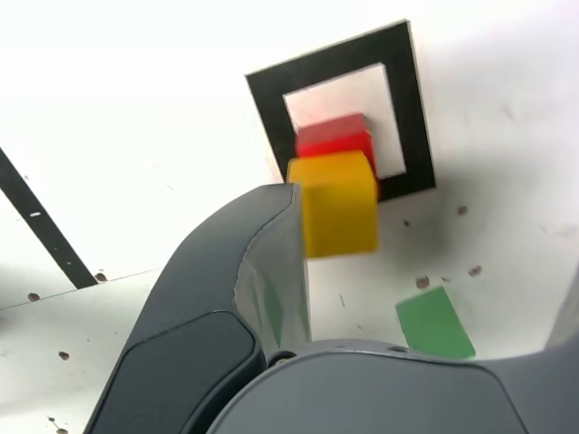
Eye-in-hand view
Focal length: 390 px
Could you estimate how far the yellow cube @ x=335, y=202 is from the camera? 178 millimetres
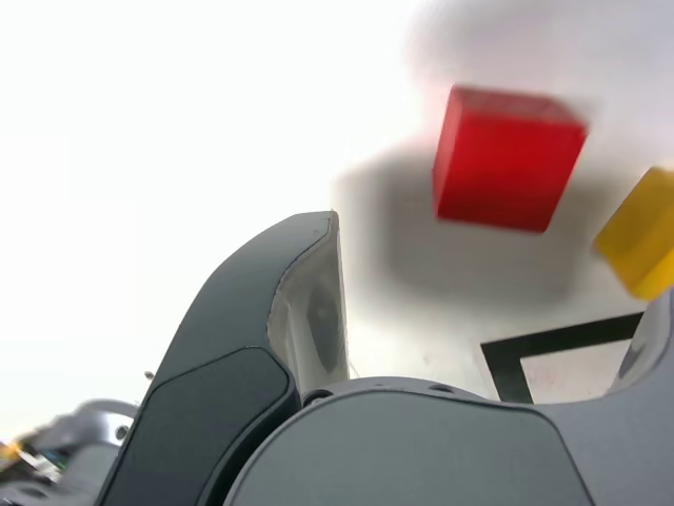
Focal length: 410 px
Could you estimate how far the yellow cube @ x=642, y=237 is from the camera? 162 millimetres
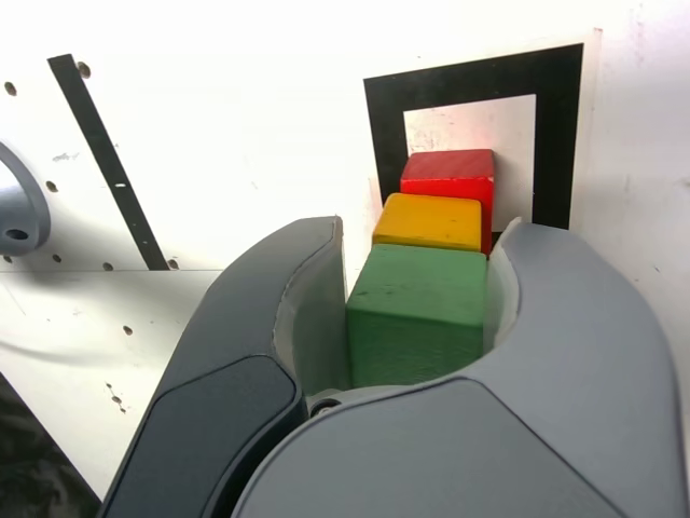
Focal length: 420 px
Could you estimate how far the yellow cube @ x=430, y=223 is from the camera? 167 millimetres
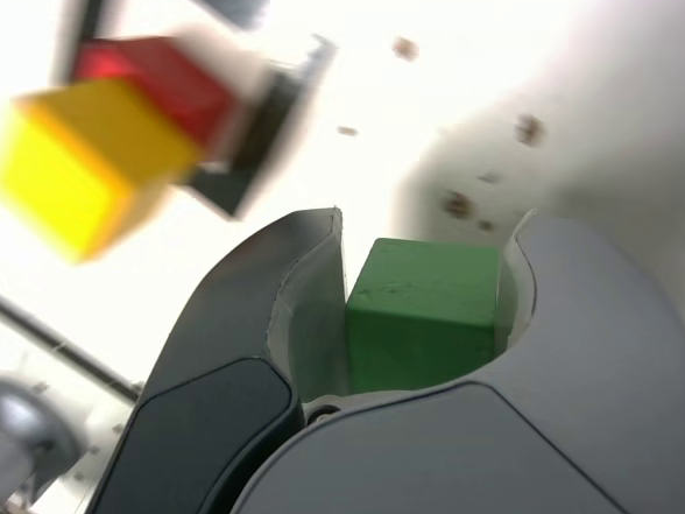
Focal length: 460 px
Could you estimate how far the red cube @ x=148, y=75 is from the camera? 162 millimetres
